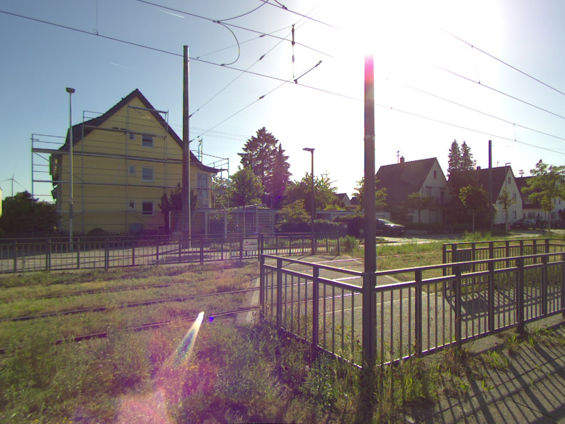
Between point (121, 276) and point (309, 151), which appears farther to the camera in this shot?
point (309, 151)

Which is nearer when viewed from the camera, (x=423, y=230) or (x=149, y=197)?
(x=149, y=197)

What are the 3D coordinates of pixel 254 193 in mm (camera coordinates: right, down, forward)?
(-1759, -1132, 21837)

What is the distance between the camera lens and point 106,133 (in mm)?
26783

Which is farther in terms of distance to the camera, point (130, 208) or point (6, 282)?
point (130, 208)

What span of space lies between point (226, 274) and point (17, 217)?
16705 mm

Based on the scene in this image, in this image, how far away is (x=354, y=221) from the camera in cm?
3208

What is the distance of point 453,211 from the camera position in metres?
45.2

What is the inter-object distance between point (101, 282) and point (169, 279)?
1.61 metres

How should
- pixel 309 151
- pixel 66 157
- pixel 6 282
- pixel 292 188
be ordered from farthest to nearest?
pixel 292 188 → pixel 66 157 → pixel 309 151 → pixel 6 282

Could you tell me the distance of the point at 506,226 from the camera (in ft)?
155

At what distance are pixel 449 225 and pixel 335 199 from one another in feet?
44.5

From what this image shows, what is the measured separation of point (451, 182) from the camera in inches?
1860

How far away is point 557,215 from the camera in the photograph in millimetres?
70120

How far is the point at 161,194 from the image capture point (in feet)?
95.6

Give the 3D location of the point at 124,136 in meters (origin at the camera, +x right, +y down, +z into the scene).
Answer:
(-12.76, -5.88, 27.51)

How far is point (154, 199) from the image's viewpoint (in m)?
28.8

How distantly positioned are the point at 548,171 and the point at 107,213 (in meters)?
35.0

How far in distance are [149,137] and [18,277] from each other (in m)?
24.7

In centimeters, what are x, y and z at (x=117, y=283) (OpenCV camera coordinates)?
(-402, 166, 825)

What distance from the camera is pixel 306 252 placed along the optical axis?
15.6 meters

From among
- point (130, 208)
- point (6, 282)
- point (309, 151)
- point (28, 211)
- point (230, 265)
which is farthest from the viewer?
point (130, 208)

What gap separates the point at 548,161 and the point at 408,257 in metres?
22.7
